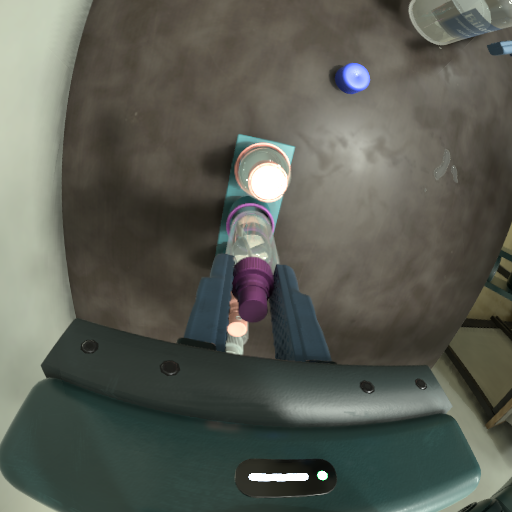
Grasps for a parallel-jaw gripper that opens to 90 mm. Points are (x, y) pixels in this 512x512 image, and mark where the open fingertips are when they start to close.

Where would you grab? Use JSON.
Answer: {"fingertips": [[335, 58], [362, 102]]}

